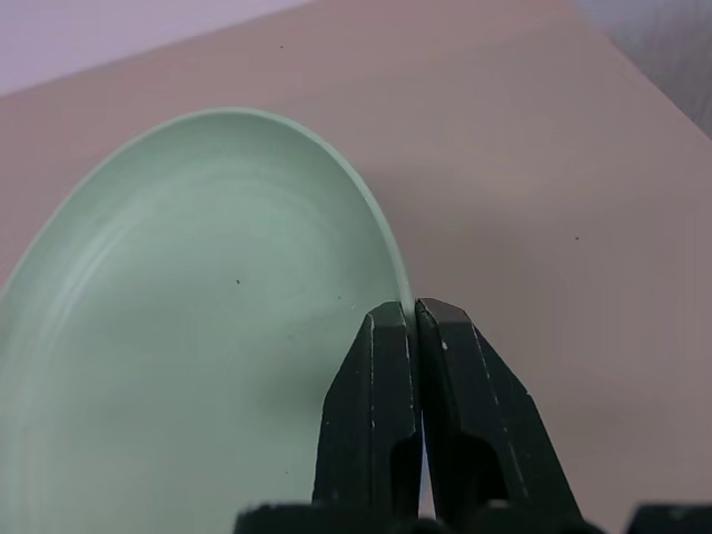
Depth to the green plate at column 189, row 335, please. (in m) 0.148
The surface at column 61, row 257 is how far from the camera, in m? 0.181
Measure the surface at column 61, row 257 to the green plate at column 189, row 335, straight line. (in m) 0.079
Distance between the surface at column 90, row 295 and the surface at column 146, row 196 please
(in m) 0.048
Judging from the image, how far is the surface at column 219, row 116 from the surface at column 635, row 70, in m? 0.256
